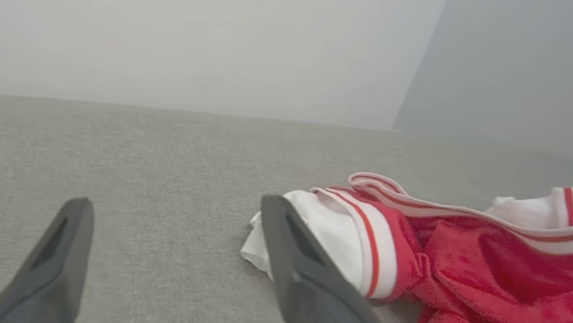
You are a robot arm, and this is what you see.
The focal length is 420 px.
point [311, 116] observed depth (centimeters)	78.5
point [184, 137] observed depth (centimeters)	39.6
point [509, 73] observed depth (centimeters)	89.0
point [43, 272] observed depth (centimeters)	7.0
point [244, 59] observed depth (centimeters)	68.2
